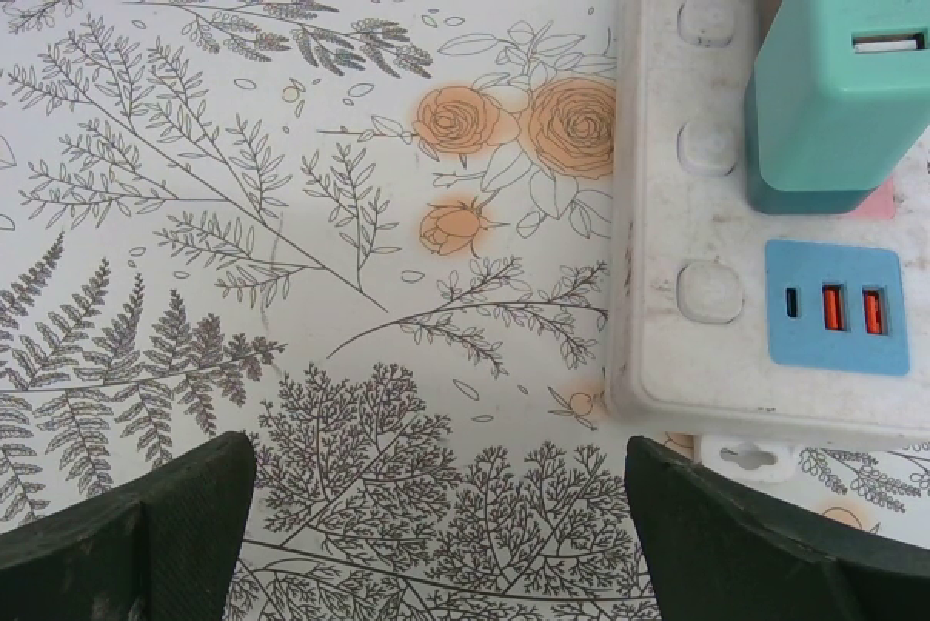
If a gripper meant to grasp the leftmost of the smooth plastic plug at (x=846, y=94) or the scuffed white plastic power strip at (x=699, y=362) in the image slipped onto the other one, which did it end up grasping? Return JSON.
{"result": "the smooth plastic plug"}
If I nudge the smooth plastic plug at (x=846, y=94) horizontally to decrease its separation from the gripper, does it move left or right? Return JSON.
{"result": "left"}
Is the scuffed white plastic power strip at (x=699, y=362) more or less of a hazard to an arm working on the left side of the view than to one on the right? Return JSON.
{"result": "less"}
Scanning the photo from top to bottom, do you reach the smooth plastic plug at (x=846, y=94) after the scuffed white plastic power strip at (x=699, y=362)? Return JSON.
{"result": "no"}
